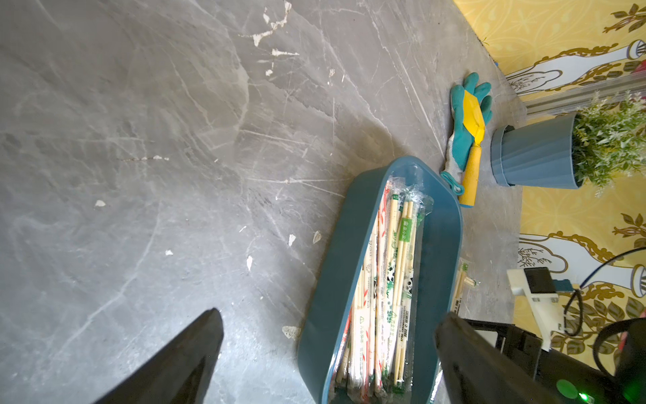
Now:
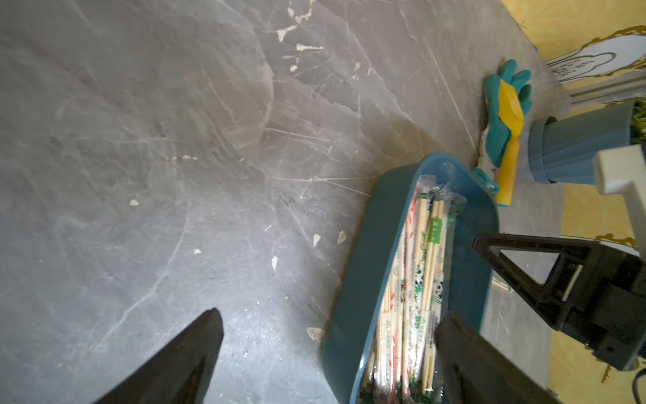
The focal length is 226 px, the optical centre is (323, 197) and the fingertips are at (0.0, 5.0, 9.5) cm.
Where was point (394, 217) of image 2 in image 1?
[365, 217]
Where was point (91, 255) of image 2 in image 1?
[51, 258]
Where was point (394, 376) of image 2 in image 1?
[367, 370]
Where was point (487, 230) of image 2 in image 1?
[453, 229]
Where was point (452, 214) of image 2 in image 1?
[421, 214]
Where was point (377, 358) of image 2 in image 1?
[351, 353]
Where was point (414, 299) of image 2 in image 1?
[386, 295]
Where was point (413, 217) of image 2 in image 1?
[385, 217]
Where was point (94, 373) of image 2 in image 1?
[53, 383]
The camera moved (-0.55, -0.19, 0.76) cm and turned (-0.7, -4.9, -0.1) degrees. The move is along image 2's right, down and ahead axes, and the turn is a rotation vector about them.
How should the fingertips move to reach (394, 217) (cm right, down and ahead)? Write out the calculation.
Match in image 1: (365, 217)
Lens distortion: small
Without the rotation = (365, 217) rotated by (0.7, 4.9, 0.1) degrees = (385, 215)
Parallax in x = 385 - 394 = -9 px, too small to triangulate
Estimated depth ~ 19.3 cm
Right of the camera = (x - centre x) * depth / focal length = (394 - 323) * 19.3 / 226 = 6.1 cm
Down from the camera = (y - centre y) * depth / focal length = (217 - 197) * 19.3 / 226 = 1.7 cm
Offset = (right, down, depth) - fingertips = (6.1, 1.7, 19.3) - (0.0, 5.0, 9.5) = (6.1, -3.3, 9.8) cm
Is that point where the fingertips would close? no
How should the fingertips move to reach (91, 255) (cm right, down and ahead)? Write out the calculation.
Match in image 1: (51, 258)
Lens distortion: small
Without the rotation = (51, 258) rotated by (0.7, 4.9, 0.1) degrees = (95, 249)
Parallax in y = 249 - 255 = -6 px, too small to triangulate
Estimated depth ~ 13.6 cm
Right of the camera ~ -14.1 cm
Down from the camera ~ 3.3 cm
Offset = (right, down, depth) - fingertips = (-14.1, 3.3, 13.6) - (0.0, 5.0, 9.5) = (-14.1, -1.7, 4.1) cm
Is that point where the fingertips would close? no
